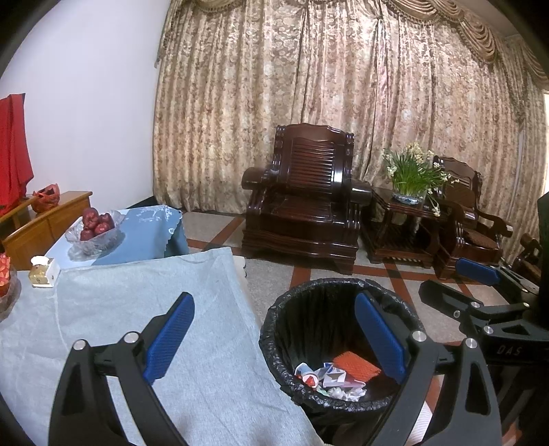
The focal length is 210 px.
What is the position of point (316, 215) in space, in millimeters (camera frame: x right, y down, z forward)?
(279, -117, 1375)

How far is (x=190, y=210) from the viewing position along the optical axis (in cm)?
229.0

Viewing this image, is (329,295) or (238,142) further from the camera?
(238,142)

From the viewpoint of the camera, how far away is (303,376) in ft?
1.39

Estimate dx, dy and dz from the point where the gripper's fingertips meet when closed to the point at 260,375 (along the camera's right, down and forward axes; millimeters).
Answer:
(-22, 189, 146)

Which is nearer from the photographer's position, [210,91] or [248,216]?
[248,216]

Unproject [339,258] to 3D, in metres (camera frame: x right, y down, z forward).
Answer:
(0.424, 0.161, 1.328)

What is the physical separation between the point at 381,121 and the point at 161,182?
2.48 meters

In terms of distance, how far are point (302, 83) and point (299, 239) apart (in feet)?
4.68

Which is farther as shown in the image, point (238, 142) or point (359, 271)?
point (238, 142)

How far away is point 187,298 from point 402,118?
7.139 ft

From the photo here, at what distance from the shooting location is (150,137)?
6.565 ft

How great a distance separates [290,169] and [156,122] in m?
1.72

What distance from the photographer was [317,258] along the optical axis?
153.2 centimetres

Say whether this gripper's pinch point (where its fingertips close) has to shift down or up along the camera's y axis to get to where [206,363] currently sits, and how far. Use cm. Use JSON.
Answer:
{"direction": "down", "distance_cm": 18.6}

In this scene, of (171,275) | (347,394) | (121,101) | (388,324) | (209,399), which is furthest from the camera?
(121,101)

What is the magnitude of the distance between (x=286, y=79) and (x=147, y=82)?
159.7 centimetres

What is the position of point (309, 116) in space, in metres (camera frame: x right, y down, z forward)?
(0.317, -1.064, 1.688)

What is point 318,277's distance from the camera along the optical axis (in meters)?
1.34

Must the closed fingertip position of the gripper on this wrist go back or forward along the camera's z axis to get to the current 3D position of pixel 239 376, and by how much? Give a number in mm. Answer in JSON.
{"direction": "forward", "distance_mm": 149}

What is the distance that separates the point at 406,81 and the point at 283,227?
73.12 inches

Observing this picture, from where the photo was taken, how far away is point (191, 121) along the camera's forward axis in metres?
1.91

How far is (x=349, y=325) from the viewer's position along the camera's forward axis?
1.608 feet

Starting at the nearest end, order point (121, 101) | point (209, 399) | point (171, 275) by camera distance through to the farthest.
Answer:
point (209, 399), point (171, 275), point (121, 101)

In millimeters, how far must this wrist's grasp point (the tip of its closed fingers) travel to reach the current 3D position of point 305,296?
350

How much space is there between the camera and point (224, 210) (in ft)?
7.48

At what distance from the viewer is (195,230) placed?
6.080ft
